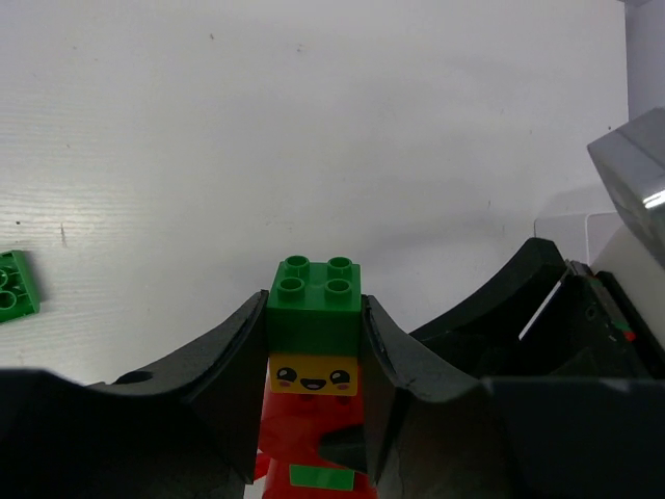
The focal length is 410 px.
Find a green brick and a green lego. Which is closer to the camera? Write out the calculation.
Green brick: pixel (317, 477), depth ≈ 17.8 cm
Green lego: pixel (313, 312), depth ≈ 12.9 cm
Depths: 12.9 < 17.8
Closer to the camera: green lego
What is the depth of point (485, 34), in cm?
48.5
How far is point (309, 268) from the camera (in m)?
0.15
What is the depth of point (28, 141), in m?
0.30
